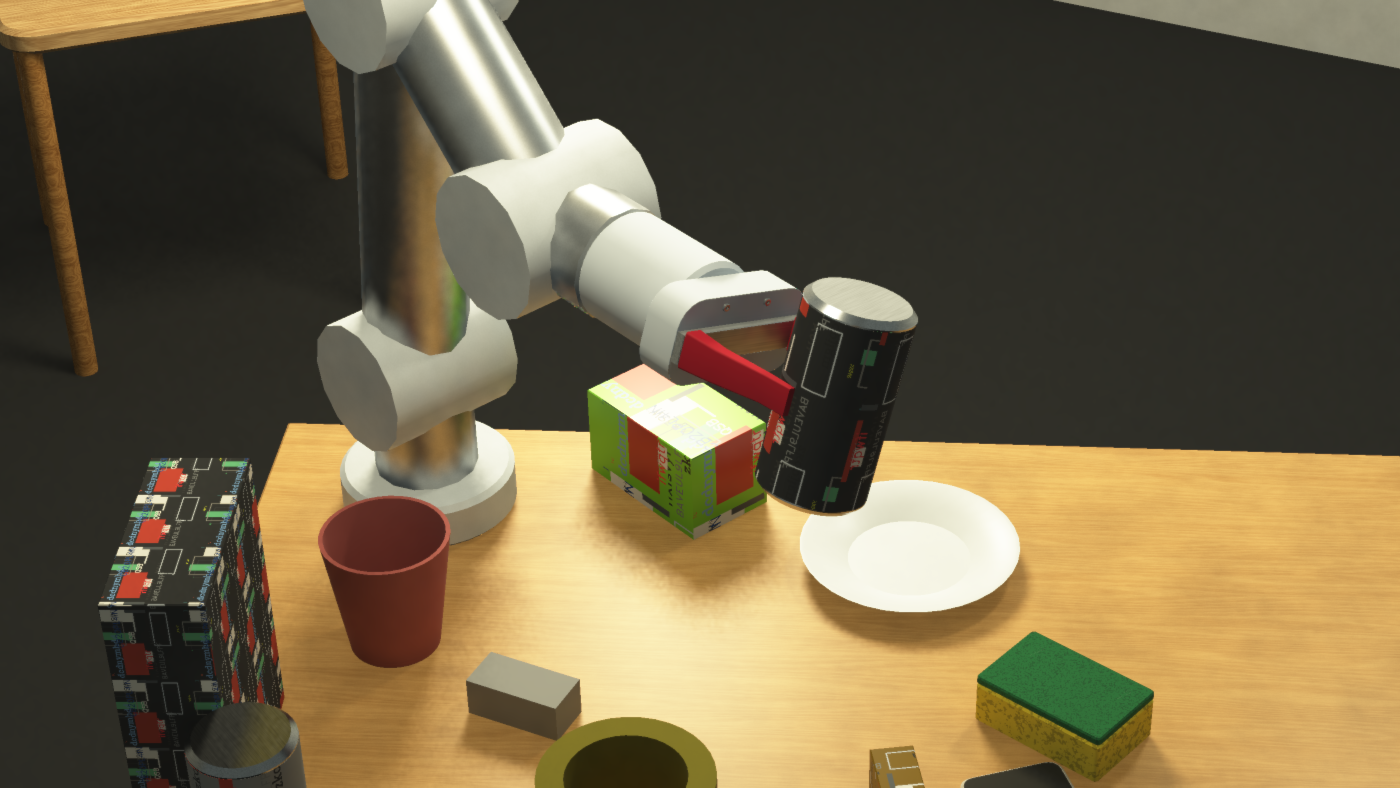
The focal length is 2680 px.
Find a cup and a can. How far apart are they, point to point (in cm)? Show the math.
Cup: at (389, 600), depth ~ 174.4 cm
Can: at (836, 396), depth ~ 147.7 cm
Difference across the image ~ 30.8 cm
Depth difference = 174.4 - 147.7 = 26.7 cm
Distance = sqrt(difference across the image**2 + depth difference**2) = sqrt(30.8**2 + 26.7**2) = 40.8 cm
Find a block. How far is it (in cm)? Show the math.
Position in the image: (524, 696)
Opposite edges: (468, 678), (579, 713)
Apparent size = sqrt((579 - 468)**2 + (713 - 678)**2) = 116 px
True size ~ 7.6 cm
Depth = focal length * true size / apparent size = 2680 * 7.6 / 116 = 175.6 cm
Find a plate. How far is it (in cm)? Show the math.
Position in the image: (912, 548)
Opposite edges: (800, 546), (1019, 546)
Apparent size = 1019 - 800 = 219 px
True size ~ 15.2 cm
Depth = focal length * true size / apparent size = 2680 * 15.2 / 219 = 186.0 cm
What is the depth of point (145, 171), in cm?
365.4
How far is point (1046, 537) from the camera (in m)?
1.890
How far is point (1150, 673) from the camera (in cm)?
176.4
